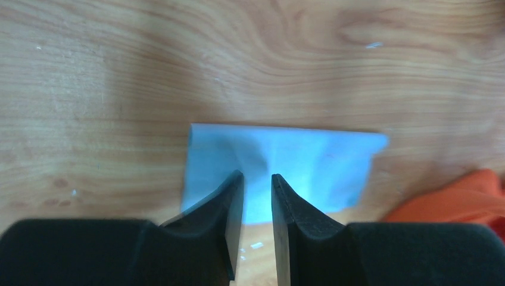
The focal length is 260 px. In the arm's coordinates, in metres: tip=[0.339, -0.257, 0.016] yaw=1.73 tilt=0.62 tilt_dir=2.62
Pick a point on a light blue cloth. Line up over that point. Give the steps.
Light blue cloth: pixel (320, 158)
Going straight down, the gripper lands at: (251, 172)
Offset right in the picture: about 0.049 m
Offset up in the picture: about 0.001 m
Picture right, in the arm's axes = (cos(yaw), sin(yaw)) = (cos(1.73), sin(1.73)) = (-0.159, 0.987)
Picture up, in the arm's axes = (-sin(yaw), cos(yaw)) = (-0.987, -0.159)
Move = offset right * picture right + offset up * picture up = 0.049 * (-0.159, 0.987) + 0.001 * (-0.987, -0.159) = (-0.009, 0.048) m
New position = tip + move = (0.339, -0.257) + (-0.009, 0.048) = (0.330, -0.209) m
Length of the move = sqrt((-0.009)^2 + 0.048^2) = 0.049 m
Lined up before moving (within 0.02 m)? 0.049 >= 0.02, so no
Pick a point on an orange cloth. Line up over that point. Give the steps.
Orange cloth: pixel (468, 202)
Going straight down, the gripper lands at: (251, 172)
Offset right in the picture: about 0.182 m
Offset up in the picture: about -0.050 m
Picture right, in the arm's axes = (cos(yaw), sin(yaw)) = (cos(1.73), sin(1.73)) = (-0.159, 0.987)
Picture up, in the arm's axes = (-sin(yaw), cos(yaw)) = (-0.987, -0.159)
Move = offset right * picture right + offset up * picture up = 0.182 * (-0.159, 0.987) + (-0.050) * (-0.987, -0.159) = (0.020, 0.188) m
New position = tip + move = (0.339, -0.257) + (0.020, 0.188) = (0.359, -0.069) m
Length of the move = sqrt(0.020^2 + 0.188^2) = 0.189 m
Lined up before moving (within 0.02 m)? 0.189 >= 0.02, so no
